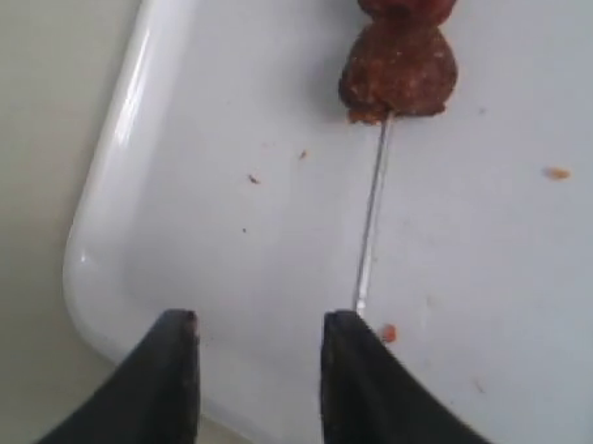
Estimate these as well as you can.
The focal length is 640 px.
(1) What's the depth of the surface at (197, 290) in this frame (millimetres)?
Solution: 204 millimetres
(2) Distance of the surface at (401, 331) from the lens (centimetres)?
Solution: 16.8 centimetres
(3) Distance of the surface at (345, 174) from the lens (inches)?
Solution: 7.1 inches
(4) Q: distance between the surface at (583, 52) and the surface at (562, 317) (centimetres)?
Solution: 6.1 centimetres
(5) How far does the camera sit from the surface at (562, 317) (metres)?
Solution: 0.150 metres
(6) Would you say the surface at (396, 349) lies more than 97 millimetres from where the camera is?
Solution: yes
